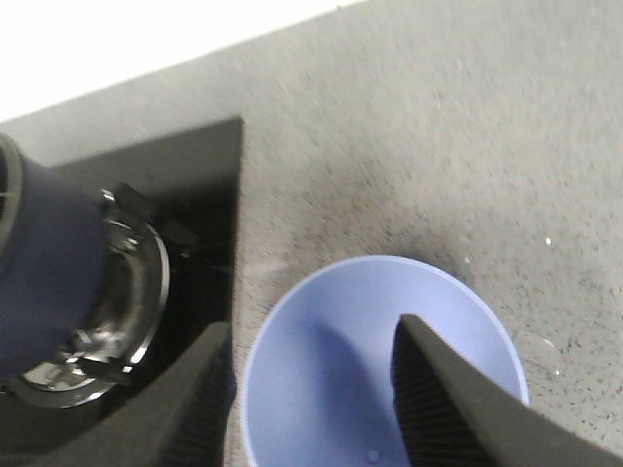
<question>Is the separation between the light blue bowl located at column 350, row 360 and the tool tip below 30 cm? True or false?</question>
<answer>true</answer>
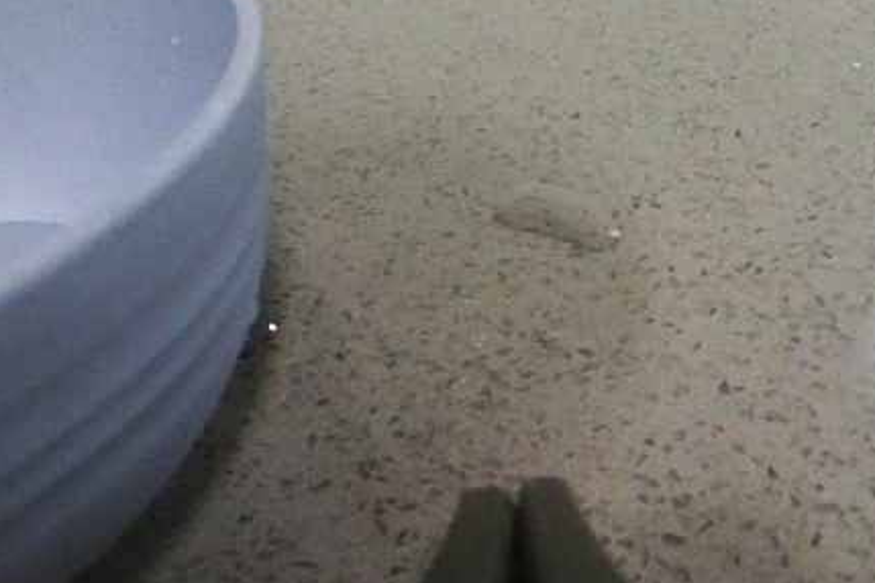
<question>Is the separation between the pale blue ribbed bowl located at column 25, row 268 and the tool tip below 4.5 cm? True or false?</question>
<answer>false</answer>
